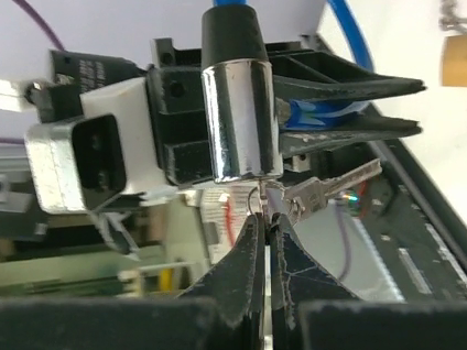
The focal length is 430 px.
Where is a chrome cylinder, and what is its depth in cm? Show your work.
Position in the image: (239, 99)
Opposite edges: (235, 61), (249, 180)
Size in the image = √((249 − 235)² + (180 − 61)²) = 120 px
True size ≈ 3.9 cm
Depth = focal length × true size / size in the image = 430 × 3.9 / 120 = 14.0 cm
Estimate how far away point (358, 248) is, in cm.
69.6
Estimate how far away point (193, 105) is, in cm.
20.3
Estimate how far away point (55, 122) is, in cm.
18.6
